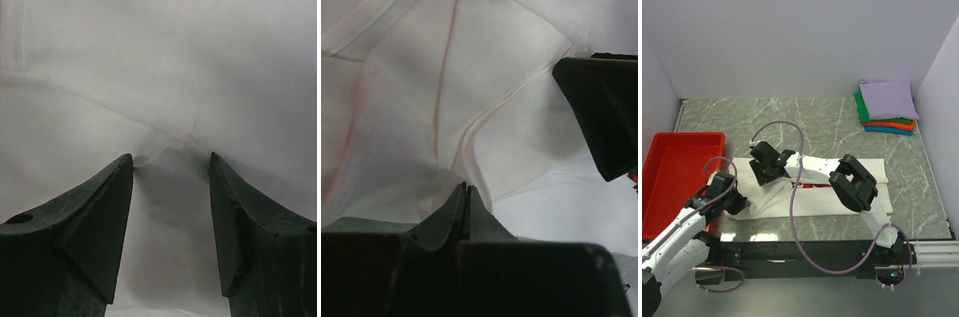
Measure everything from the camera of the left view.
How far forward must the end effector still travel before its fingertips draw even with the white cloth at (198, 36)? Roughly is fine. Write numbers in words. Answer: Four centimetres
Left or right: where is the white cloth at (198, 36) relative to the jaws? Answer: Right
